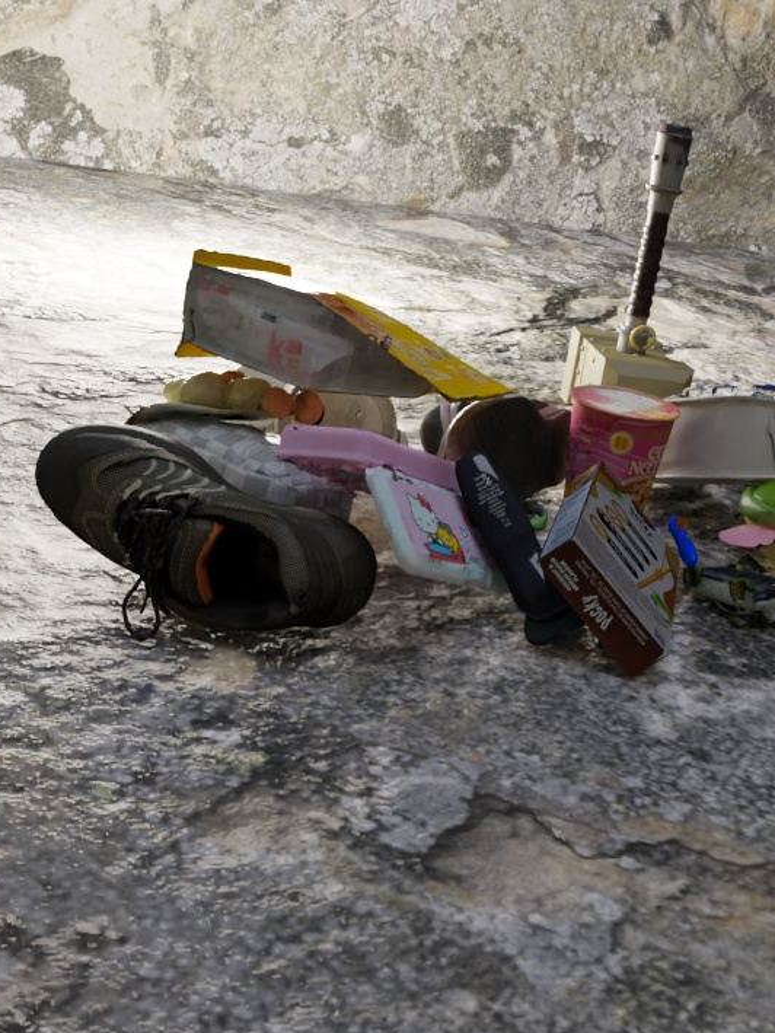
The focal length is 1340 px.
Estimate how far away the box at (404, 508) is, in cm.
92.7
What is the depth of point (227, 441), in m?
0.932
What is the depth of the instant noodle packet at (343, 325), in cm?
100.2
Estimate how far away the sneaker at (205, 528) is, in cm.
83.0
